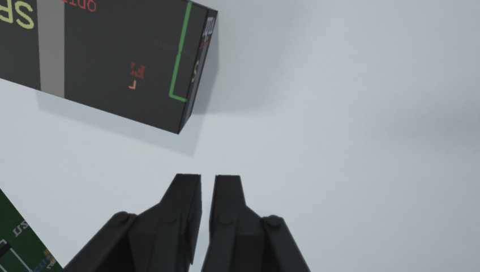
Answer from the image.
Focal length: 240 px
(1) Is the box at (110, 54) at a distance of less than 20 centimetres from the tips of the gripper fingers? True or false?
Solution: True
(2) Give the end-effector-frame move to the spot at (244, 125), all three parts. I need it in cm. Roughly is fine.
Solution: Right by 2 centimetres; up by 0 centimetres; forward by 7 centimetres
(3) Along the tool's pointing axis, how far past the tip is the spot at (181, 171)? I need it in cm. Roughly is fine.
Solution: 7 centimetres
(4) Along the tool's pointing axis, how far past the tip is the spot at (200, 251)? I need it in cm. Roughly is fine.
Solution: 7 centimetres
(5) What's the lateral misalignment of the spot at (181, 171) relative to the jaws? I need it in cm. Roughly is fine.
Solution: Left by 3 centimetres
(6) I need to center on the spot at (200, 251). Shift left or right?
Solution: Left
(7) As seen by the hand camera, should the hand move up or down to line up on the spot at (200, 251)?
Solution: Down
